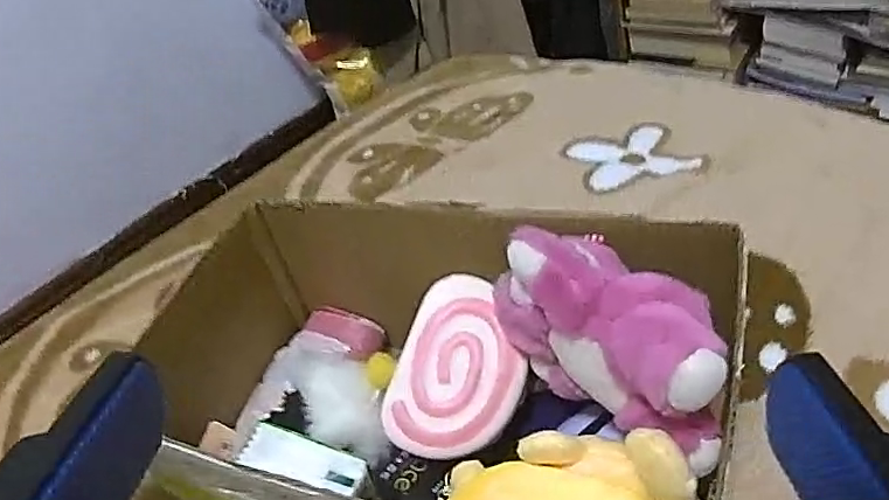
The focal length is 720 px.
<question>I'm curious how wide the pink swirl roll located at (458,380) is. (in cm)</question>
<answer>My estimate is 5.4 cm.</answer>
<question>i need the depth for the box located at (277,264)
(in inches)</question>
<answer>Looks like 15.0 in.</answer>
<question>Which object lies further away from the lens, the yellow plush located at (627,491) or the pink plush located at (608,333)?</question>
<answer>The pink plush is further.</answer>
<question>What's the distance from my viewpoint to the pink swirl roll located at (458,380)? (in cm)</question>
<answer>Estimated at 29.0 cm.</answer>
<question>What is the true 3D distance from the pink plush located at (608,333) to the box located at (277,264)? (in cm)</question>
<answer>I'd say 21.1 cm.</answer>
